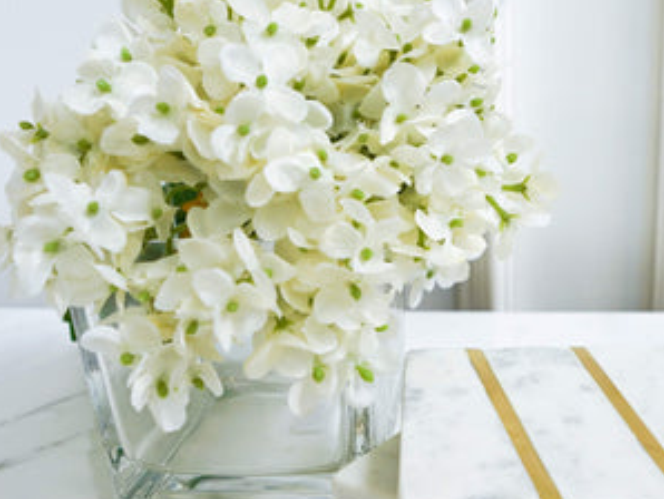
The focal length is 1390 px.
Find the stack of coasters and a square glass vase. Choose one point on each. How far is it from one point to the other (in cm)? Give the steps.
Stack of coasters: pixel (560, 493), depth ~ 37.2 cm
Square glass vase: pixel (235, 437), depth ~ 45.9 cm
Offset across the image ~ 10.1 cm
Depth offset = 45.9 - 37.2 = 8.7 cm
Distance = sqrt(offset across the image**2 + depth offset**2) = sqrt(10.1**2 + 8.7**2) = 13.3 cm
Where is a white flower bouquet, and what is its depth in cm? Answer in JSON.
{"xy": [266, 161], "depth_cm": 37.5}
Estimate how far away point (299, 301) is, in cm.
38.9
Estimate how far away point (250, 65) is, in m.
0.373
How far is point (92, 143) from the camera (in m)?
0.395
